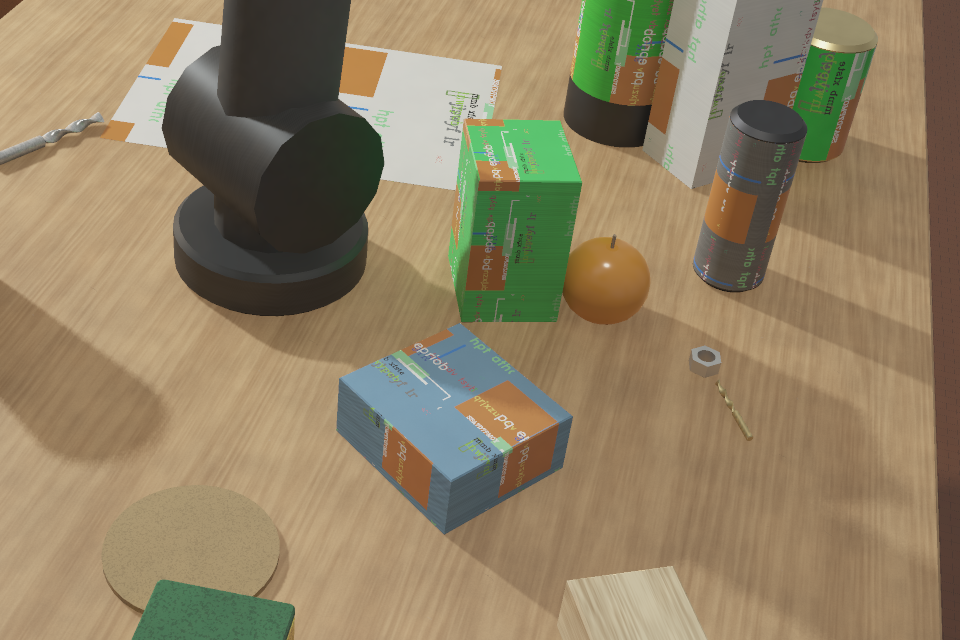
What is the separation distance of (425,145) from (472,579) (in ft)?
1.48

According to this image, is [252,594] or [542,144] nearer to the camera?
[252,594]

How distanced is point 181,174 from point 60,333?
201 millimetres

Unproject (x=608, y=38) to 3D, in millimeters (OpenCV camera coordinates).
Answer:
(102, -222, 1084)

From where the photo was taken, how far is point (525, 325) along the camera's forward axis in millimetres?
942

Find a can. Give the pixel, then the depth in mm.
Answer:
[748, 194], 940 mm

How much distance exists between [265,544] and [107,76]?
53.6cm

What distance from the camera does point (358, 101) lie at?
1151 mm

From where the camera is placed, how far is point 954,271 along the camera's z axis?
8.313ft

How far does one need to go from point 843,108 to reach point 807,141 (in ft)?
0.13

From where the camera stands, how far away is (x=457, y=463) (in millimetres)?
768

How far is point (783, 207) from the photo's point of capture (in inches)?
37.81

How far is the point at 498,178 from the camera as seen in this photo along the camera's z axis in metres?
0.87

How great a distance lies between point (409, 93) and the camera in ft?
3.84

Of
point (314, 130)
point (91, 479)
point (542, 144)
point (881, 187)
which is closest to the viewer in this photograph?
point (91, 479)

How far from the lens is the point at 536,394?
2.692 ft

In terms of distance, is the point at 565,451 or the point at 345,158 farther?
the point at 345,158

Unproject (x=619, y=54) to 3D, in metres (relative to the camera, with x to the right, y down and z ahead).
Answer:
(0.111, -0.210, 1.087)
